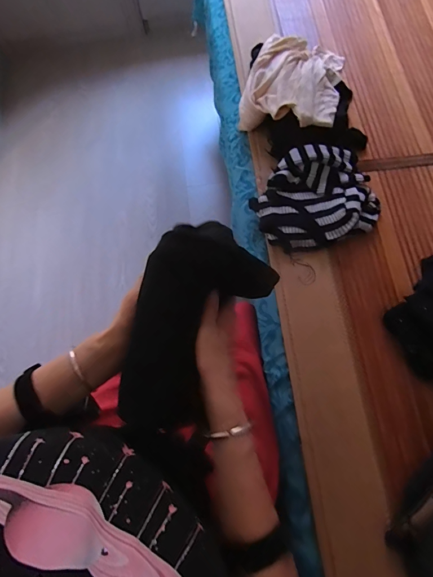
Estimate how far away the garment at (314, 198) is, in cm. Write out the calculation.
Opposite edges: (248, 202), (380, 203)
Physical span ~ 25.8 cm
Apparent span = sqrt((380 - 248)**2 + (203 - 202)**2) = 132 px
Focal length ~ 340 px
Depth = focal length * physical span / apparent span = 340 * 25.8 / 132 = 66.5 cm
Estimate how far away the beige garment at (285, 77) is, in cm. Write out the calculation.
Opposite edges: (240, 99), (339, 98)
Physical span ~ 22.0 cm
Apparent span = sqrt((339 - 240)**2 + (99 - 98)**2) = 99 px
Depth = focal length * physical span / apparent span = 340 * 22.0 / 99 = 75.6 cm
